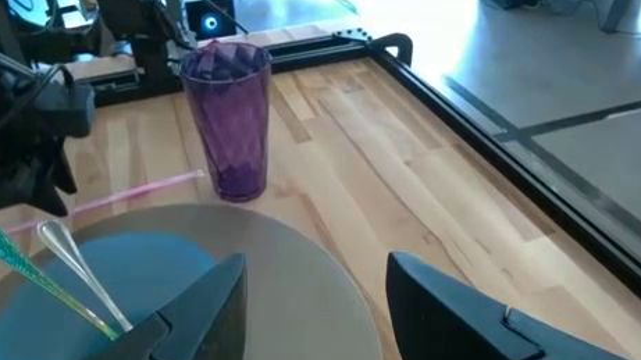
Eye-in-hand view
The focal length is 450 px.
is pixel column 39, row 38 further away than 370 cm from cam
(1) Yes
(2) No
2
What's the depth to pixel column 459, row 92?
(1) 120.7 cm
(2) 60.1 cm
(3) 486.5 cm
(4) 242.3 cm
4
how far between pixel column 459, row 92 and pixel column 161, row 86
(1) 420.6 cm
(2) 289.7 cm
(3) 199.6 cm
3
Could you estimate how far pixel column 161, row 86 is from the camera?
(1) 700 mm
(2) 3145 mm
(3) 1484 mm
1
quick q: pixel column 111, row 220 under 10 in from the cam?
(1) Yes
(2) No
2
